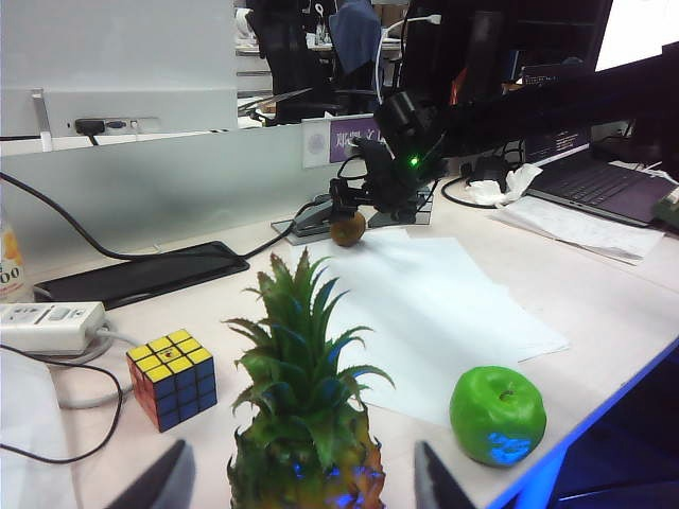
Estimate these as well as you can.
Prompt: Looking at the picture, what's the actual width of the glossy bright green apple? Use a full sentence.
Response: To fit around the glossy bright green apple, the fingers should spread 8.1cm.

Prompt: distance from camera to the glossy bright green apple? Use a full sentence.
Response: The glossy bright green apple is at a depth of 39.5cm.

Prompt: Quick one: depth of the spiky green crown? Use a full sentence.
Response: The estimated depth of the spiky green crown from the camera is 26.4cm.

